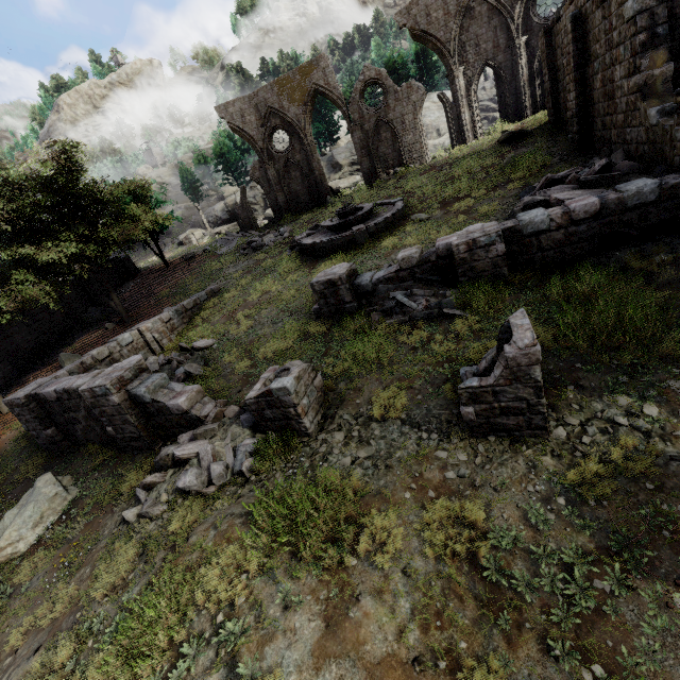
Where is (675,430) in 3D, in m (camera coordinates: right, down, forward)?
(5.15, 1.40, 5.22)

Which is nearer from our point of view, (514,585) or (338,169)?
(514,585)

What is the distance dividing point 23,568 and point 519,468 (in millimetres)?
11229

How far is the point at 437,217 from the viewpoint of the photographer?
15922 mm

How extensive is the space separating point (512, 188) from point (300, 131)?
19.7 m

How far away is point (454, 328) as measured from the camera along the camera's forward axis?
8.92 m

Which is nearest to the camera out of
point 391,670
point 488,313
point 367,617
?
point 391,670

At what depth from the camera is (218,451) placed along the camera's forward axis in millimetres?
7863

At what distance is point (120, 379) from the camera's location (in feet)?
30.8

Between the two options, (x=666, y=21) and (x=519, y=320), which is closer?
(x=519, y=320)

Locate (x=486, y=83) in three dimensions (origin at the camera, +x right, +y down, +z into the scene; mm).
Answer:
(15334, -26933, 35688)

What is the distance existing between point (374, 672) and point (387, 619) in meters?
0.52

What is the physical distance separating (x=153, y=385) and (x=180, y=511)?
13.0 ft

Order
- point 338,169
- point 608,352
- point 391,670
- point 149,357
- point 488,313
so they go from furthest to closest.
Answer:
1. point 338,169
2. point 149,357
3. point 488,313
4. point 608,352
5. point 391,670

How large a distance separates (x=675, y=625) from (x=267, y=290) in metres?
16.4

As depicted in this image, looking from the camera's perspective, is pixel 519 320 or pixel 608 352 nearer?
pixel 519 320

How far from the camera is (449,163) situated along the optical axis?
895 inches

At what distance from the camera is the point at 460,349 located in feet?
27.2

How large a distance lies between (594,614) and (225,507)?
5.74 meters

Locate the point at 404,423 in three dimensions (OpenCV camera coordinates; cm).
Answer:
(135, 175, 712)

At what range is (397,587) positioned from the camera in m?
4.60

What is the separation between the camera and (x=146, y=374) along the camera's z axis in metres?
9.99

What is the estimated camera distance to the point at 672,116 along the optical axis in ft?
29.8
